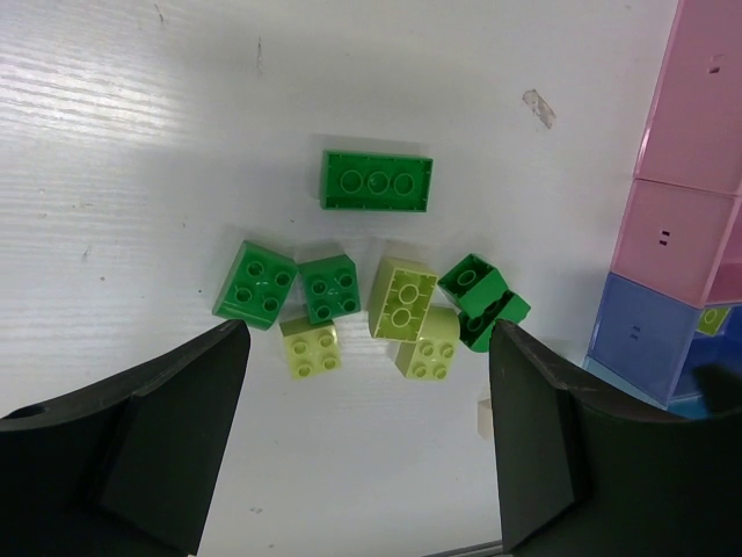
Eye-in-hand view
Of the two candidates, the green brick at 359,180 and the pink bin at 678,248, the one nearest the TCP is the green brick.
